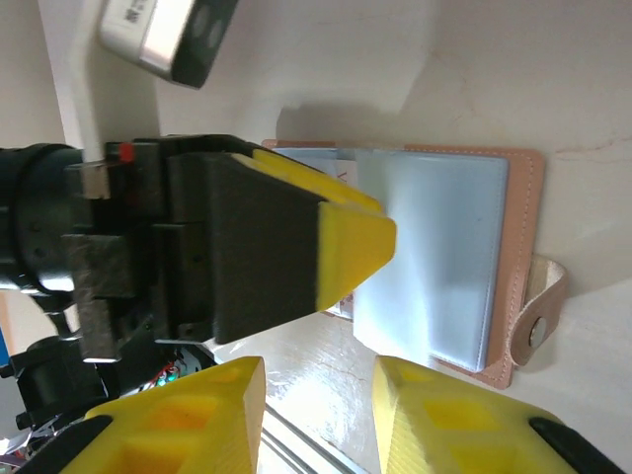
> what depth is the point at x=546, y=219 at
14.6 cm
> Please give distance of the point at x=514, y=170 from the point at x=128, y=294.
14.4 cm
> Need depth of the point at x=53, y=32 from the camera.
50.6 cm
> At what distance from the camera does the point at x=514, y=170 appear?
15.0 cm
> Is the point at x=530, y=434 more in the foreground than the point at x=128, y=294? Write 1 for yes and 0 for no.
1
> If I'm looking through this camera, how far away is the point at x=411, y=31?
16.6 cm
